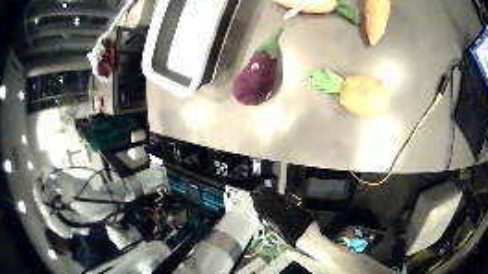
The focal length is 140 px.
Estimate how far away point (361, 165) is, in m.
0.293
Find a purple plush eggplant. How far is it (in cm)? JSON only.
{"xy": [254, 86], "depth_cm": 29.6}
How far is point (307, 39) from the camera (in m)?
0.306
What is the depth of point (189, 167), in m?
0.509
